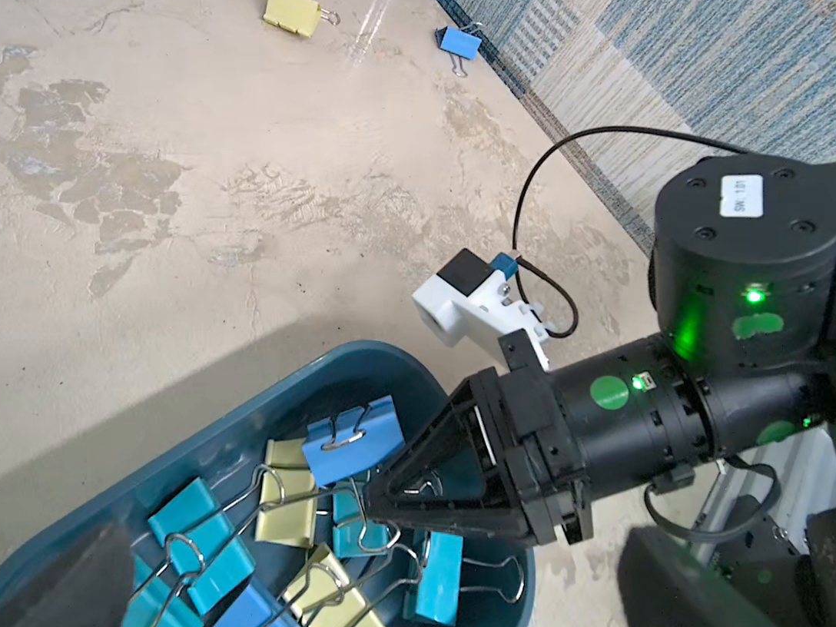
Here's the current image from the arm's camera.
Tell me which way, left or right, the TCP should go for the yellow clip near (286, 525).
left
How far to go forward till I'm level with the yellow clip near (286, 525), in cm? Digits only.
12.5
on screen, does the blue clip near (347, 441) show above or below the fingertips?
above
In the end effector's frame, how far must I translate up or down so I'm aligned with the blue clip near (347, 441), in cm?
down: 12.4
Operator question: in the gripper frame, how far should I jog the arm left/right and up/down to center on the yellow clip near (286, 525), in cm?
left: 5.2, then down: 15.8
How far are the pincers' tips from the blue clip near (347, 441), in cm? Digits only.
19.3
